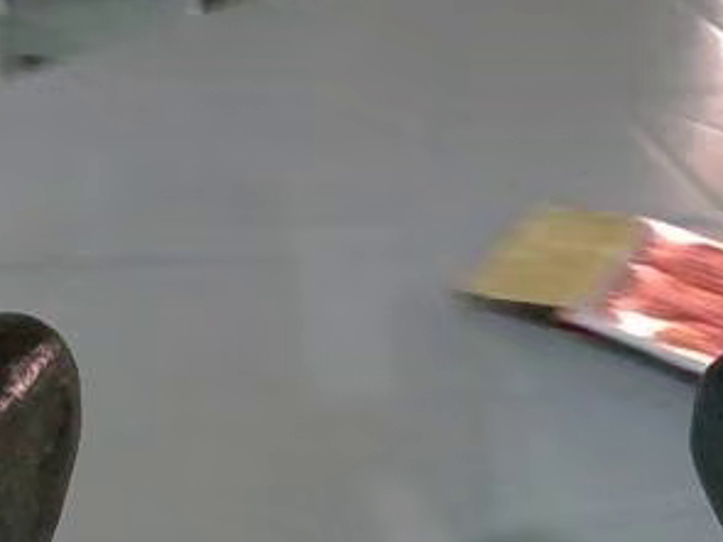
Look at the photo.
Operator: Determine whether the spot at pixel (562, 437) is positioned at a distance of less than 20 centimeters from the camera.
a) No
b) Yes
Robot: a
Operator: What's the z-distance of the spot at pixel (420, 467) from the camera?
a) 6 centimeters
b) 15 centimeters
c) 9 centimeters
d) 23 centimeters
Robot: d
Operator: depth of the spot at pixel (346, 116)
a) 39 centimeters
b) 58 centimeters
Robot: a
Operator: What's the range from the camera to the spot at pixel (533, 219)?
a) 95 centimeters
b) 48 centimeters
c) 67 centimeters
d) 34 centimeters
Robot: d
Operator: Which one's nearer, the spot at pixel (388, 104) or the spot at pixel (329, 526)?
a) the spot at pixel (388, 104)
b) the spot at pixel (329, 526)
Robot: b
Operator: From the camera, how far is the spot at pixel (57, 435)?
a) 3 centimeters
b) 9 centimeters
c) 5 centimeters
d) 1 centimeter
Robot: b
